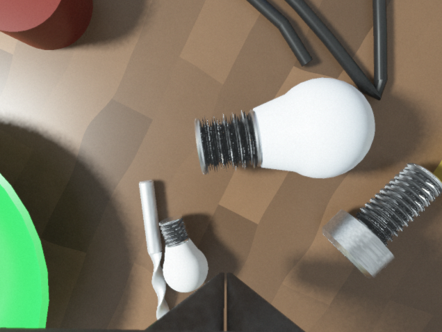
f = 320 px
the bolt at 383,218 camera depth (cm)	14.5
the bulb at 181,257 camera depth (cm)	15.0
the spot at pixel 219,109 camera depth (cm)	16.2
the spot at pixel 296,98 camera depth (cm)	12.9
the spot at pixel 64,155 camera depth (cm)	16.4
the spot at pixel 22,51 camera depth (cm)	15.9
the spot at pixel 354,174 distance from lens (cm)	16.6
